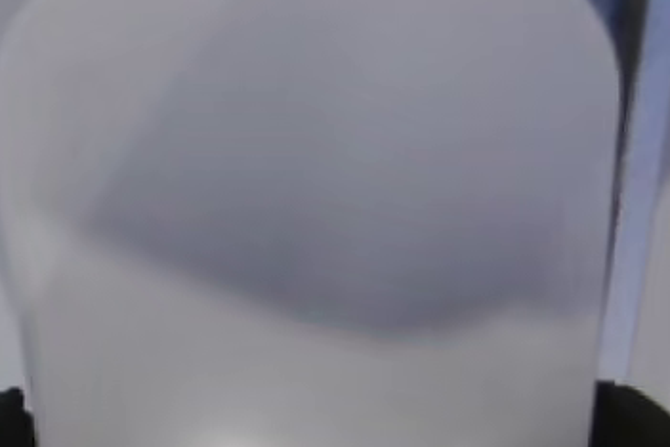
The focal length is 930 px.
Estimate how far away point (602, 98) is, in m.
0.094
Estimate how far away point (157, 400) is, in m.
0.104
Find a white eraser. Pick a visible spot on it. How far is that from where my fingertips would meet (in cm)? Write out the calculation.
Where the fingertips would meet: at (304, 446), depth ≈ 12.1 cm
White eraser: at (310, 266), depth ≈ 9.9 cm
Forward = object depth − fingertip depth = 9.9 − 12.1 = -2.2 cm
Right of the fingertips ≈ 0.1 cm
Down from the fingertips ≈ -2.4 cm
Straight-line distance = √(forward² + right² + down²) = √((-2.2)² + 0.1² + (-2.4)²) = 3.3 cm
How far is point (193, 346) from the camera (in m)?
0.102
